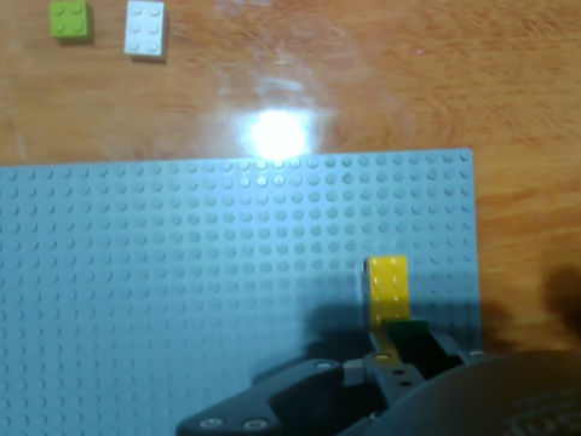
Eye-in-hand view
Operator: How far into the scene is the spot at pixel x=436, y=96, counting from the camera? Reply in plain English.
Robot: In camera coordinates, the spot at pixel x=436, y=96 has a depth of 0.256 m.
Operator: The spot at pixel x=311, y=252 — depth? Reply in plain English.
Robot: Measured from the camera, the spot at pixel x=311, y=252 is 0.248 m away.
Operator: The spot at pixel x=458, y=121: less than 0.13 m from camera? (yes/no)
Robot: no
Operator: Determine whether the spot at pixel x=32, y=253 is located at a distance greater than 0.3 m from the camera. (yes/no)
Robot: no
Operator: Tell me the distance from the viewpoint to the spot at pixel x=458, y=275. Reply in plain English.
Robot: The spot at pixel x=458, y=275 is at a depth of 0.242 m.
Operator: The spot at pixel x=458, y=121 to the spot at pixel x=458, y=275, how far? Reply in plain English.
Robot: As the crow flies, the spot at pixel x=458, y=121 to the spot at pixel x=458, y=275 is 0.073 m.
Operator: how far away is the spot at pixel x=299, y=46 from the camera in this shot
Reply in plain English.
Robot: Relative to the camera, the spot at pixel x=299, y=46 sits at a depth of 0.256 m.
